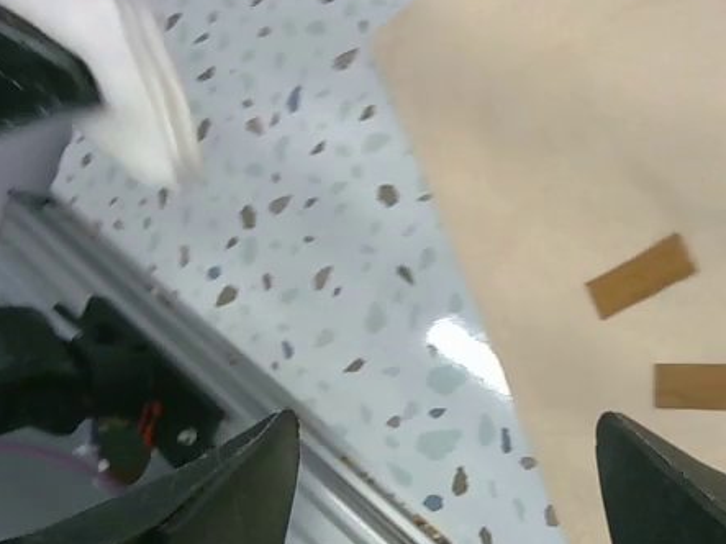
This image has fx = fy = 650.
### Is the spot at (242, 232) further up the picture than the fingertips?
Yes.

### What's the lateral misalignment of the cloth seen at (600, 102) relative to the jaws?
9 cm to the right to line up with the cloth seen at (600, 102).

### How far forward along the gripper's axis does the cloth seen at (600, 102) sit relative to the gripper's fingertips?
It's 27 cm.

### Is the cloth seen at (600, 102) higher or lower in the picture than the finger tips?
The cloth seen at (600, 102) is higher in the picture.

